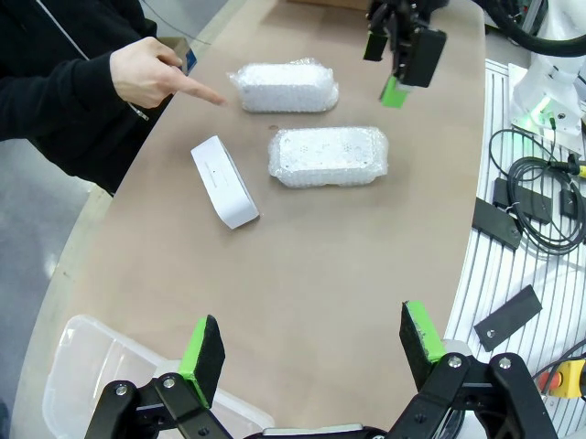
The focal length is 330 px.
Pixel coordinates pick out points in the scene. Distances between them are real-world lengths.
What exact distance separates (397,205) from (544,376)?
44.2 cm

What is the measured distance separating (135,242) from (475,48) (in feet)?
2.585

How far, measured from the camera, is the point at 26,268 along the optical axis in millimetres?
1544

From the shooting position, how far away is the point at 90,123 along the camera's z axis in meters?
0.575

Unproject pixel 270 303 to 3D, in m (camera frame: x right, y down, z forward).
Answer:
(-0.031, 0.111, 0.458)

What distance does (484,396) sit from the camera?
84mm

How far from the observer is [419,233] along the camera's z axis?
463mm

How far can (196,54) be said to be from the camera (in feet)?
6.635

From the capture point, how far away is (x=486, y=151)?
65.0cm

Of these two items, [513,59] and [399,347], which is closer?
[399,347]

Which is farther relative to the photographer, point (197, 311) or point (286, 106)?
point (286, 106)

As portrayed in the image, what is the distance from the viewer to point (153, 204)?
1.768 feet

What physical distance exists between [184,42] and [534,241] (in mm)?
2019

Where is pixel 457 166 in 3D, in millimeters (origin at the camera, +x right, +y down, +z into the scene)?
(269, -94, 490)

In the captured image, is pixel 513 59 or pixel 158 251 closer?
pixel 158 251

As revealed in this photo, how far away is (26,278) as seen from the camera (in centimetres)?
152.6

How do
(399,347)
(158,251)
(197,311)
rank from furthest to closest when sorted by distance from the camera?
(158,251), (197,311), (399,347)

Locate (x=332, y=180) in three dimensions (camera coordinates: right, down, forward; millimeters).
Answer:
(60, -65, 486)

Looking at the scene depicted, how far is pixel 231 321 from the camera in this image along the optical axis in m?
0.456

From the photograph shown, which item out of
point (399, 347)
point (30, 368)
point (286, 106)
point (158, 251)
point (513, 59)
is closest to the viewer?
point (399, 347)

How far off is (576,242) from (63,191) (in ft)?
7.671

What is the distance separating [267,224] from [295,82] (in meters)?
0.228

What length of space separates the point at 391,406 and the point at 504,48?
7.626 ft
